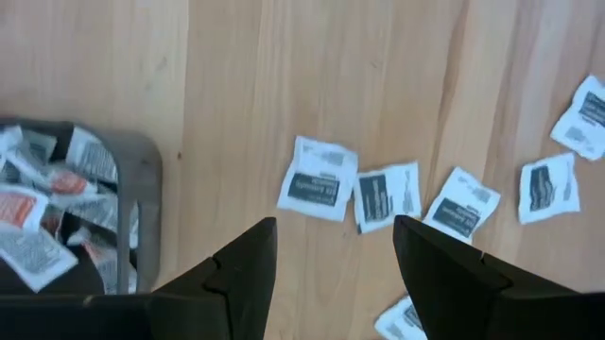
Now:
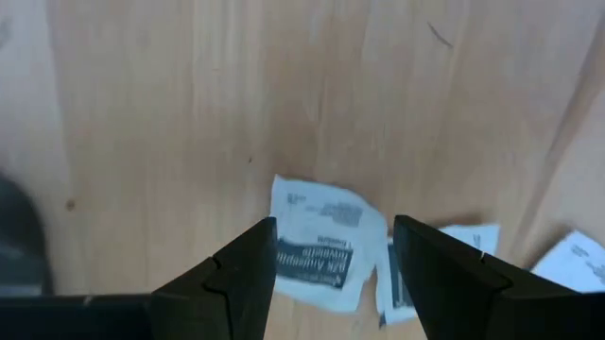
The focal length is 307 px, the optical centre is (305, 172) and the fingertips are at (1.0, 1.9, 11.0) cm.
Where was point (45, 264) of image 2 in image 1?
[161, 193]
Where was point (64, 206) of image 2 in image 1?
[176, 156]
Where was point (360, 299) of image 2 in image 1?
[345, 215]
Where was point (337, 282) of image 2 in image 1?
[331, 202]
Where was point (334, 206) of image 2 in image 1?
[328, 153]
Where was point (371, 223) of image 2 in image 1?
[349, 163]
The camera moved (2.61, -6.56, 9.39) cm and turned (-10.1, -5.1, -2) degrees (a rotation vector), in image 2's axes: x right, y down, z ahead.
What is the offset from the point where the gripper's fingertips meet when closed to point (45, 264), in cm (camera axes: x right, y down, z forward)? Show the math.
Match in image 1: (161, 193)
Lens distortion: small
Corrected for the turn = (161, 193) rotated by (10.1, 5.1, 2) degrees = (193, 134)
Parallax in x = 193 - 45 = 148 px
Pixels from centre = 193 - 305 = -112 px
Depth = (focal length * move right - pixels from centre * move ahead) / parallax = (307 * 2.61 - (-112) * 9.39) / 148 = (801.27 - (-1051.68)) / 148 = 1852.95 / 148 = 12.5 cm
Right of the camera = (x - centre x) * depth / focal length = (45 - 305) * 12.5 / 307 = -10.6 cm
Down from the camera = (y - centre y) * depth / focal length = (264 - 172) * 12.5 / 307 = 3.7 cm
Offset = (right, down, depth) - fingertips = (-10.6, 3.7, 12.5) - (1.0, 1.9, 11.0) = (-11.6, 1.8, 1.5) cm
Between the fingers? no
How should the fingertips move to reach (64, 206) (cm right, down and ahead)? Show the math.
Match in image 1: (176, 156)
Lens distortion: small
Corrected for the turn = (176, 156) rotated by (10.1, 5.1, 2) degrees = (206, 98)
Parallax in x = 206 - 64 = 142 px
Pixels from centre = 206 - 305 = -99 px
Depth = (focal length * move right - pixels from centre * move ahead) / parallax = (307 * 2.61 - (-99) * 9.39) / 142 = (801.27 - (-929.61)) / 142 = 1730.88 / 142 = 12.2 cm
Right of the camera = (x - centre x) * depth / focal length = (64 - 305) * 12.2 / 307 = -9.6 cm
Down from the camera = (y - centre y) * depth / focal length = (206 - 172) * 12.2 / 307 = 1.4 cm
Offset = (right, down, depth) - fingertips = (-9.6, 1.4, 12.2) - (1.0, 1.9, 11.0) = (-10.6, -0.5, 1.2) cm
Between the fingers? no
